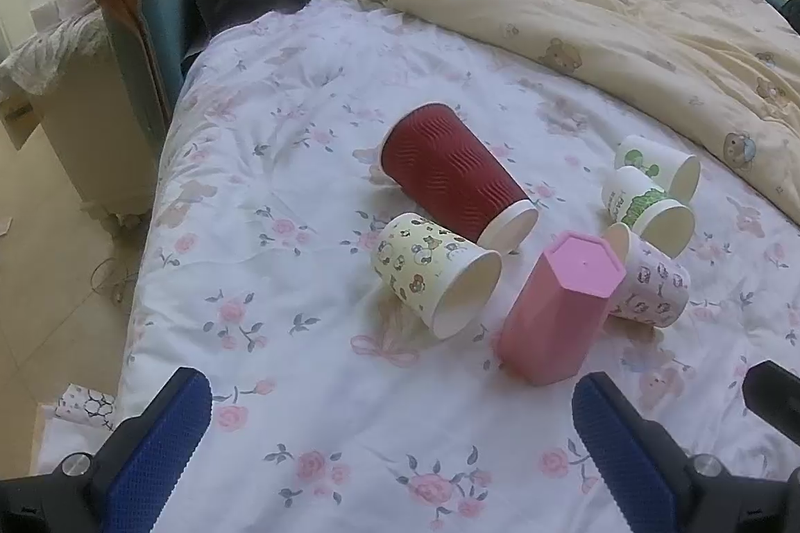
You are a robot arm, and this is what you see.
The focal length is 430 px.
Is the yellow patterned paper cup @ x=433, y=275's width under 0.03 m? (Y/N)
N
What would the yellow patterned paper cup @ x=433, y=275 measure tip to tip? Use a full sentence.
The object referred to as the yellow patterned paper cup @ x=433, y=275 is roughly 0.088 m long.
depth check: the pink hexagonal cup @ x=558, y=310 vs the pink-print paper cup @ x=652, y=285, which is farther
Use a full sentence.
Between the pink hexagonal cup @ x=558, y=310 and the pink-print paper cup @ x=652, y=285, the more distant from the lens is the pink-print paper cup.
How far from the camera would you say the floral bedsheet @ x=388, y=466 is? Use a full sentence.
The range from the camera to the floral bedsheet is 0.228 m.
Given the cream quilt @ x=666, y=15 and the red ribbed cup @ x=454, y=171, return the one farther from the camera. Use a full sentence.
Given the cream quilt and the red ribbed cup @ x=454, y=171, the farther one from the lens is the cream quilt.
